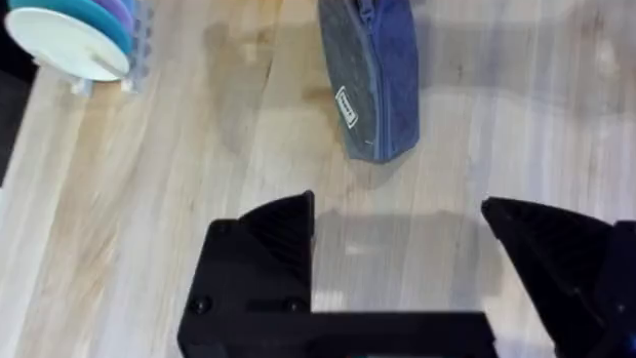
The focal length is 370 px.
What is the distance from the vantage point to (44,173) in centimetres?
45.7

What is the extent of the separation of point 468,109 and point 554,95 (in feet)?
0.274

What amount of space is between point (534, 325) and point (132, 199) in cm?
43.7

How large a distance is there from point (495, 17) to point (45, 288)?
586 millimetres

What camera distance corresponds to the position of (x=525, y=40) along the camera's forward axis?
39.4 cm

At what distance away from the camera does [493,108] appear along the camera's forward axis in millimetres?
385

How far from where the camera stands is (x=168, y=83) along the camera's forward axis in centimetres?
45.3

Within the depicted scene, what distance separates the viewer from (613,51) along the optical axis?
0.377 meters

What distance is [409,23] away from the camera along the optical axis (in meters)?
0.346

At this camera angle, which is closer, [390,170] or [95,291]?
[390,170]

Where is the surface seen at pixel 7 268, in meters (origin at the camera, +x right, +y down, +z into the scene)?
(-0.368, 0.106, 0.439)

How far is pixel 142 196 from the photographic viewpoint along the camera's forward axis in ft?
1.409

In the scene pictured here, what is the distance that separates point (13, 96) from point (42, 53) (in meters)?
1.482

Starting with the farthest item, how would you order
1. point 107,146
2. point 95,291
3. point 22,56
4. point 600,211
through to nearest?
point 22,56
point 107,146
point 95,291
point 600,211

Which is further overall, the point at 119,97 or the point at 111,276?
the point at 119,97

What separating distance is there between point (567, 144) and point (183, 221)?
406mm

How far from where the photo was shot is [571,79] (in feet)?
1.243

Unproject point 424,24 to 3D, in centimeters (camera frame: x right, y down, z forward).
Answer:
(11.7, -17.1, 41.5)

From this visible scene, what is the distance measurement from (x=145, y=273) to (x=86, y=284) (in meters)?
0.072

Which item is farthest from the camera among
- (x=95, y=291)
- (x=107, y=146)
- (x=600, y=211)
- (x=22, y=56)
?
(x=22, y=56)

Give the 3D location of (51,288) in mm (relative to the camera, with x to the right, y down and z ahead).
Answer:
(-305, 126, 425)

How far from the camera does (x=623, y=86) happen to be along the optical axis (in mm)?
370

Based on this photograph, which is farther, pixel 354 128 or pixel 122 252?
pixel 122 252
